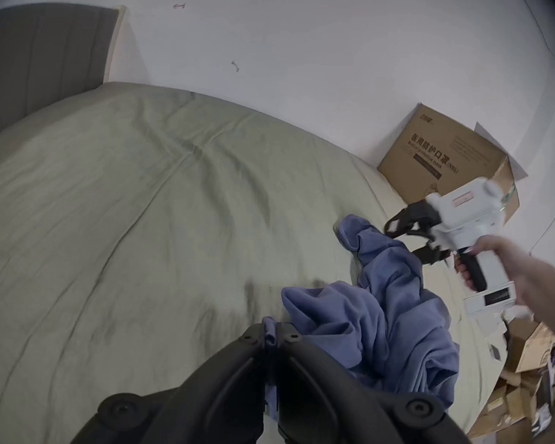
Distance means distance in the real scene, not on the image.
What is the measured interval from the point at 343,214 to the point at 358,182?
1.013 feet

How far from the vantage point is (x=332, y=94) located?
34.14 inches

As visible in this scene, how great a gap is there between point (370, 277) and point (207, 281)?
216 millimetres

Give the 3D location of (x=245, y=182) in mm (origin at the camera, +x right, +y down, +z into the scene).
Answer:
(-52, -64, 330)

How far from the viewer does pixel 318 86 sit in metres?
0.838

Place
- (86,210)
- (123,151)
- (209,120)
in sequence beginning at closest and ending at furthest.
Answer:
(86,210), (123,151), (209,120)

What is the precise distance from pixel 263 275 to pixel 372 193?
56.9 cm

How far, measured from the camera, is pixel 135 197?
0.208 metres

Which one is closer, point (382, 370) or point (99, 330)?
point (99, 330)

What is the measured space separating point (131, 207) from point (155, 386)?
0.183 meters

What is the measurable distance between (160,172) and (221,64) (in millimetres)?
768

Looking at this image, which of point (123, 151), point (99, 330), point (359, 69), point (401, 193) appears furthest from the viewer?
point (401, 193)

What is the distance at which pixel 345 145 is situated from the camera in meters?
1.058

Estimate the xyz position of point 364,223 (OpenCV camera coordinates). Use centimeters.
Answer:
(15.5, 0.0, 35.0)

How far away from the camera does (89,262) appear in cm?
13.0

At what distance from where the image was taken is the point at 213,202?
10.32 inches

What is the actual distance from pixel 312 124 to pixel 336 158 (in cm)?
31.5

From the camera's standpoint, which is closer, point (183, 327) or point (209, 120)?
point (183, 327)

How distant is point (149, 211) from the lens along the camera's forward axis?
0.667 feet

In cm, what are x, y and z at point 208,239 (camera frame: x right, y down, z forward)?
(-7.3, 1.8, 21.3)

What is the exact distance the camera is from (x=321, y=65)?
770 mm

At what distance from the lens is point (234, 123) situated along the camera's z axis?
56.7 cm

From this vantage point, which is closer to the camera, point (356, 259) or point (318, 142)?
point (356, 259)
